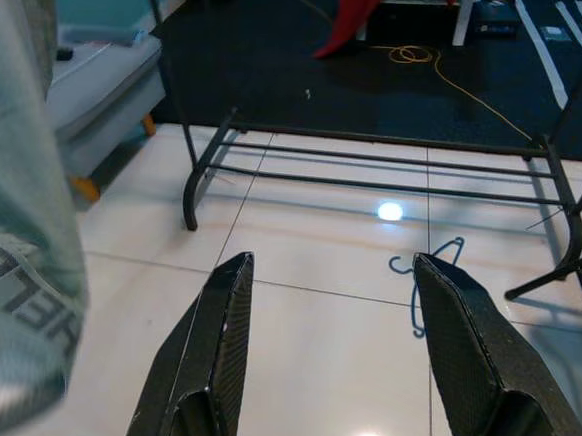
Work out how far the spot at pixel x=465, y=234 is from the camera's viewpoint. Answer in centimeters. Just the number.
101.4
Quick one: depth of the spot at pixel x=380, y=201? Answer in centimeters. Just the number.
112.0
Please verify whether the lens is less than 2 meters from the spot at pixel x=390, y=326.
Yes
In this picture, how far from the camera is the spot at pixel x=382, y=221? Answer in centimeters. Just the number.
107.6
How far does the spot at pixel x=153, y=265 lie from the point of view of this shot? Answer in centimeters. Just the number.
102.1
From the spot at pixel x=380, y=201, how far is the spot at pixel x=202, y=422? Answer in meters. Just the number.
1.087
